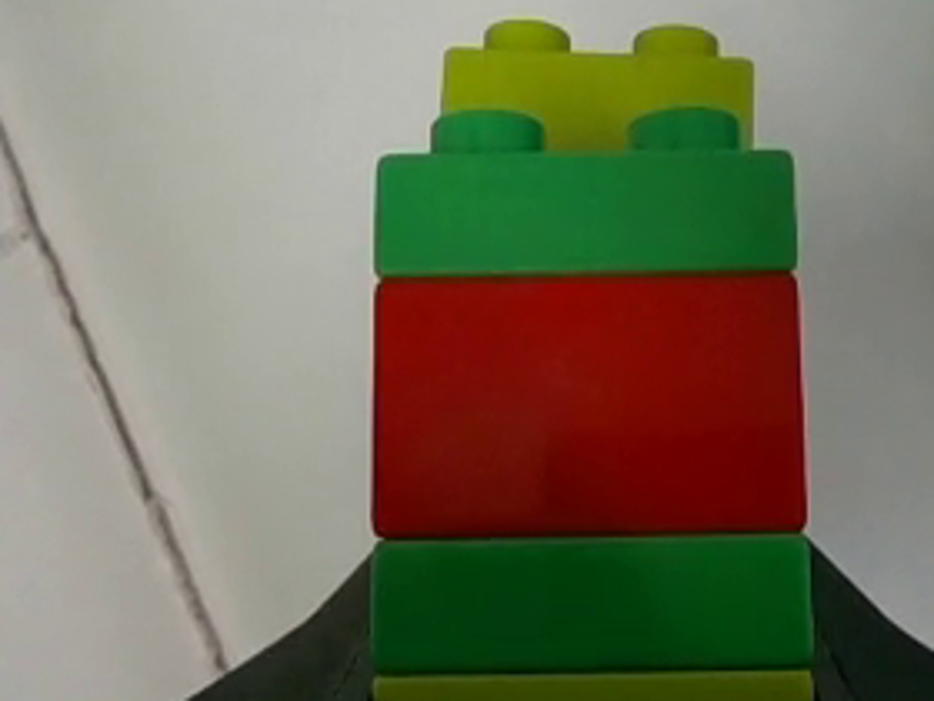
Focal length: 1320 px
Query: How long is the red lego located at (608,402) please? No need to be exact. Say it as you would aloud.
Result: Three centimetres
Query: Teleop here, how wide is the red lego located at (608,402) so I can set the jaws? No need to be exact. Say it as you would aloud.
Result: Two centimetres
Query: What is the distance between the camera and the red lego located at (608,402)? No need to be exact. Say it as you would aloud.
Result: Ten centimetres
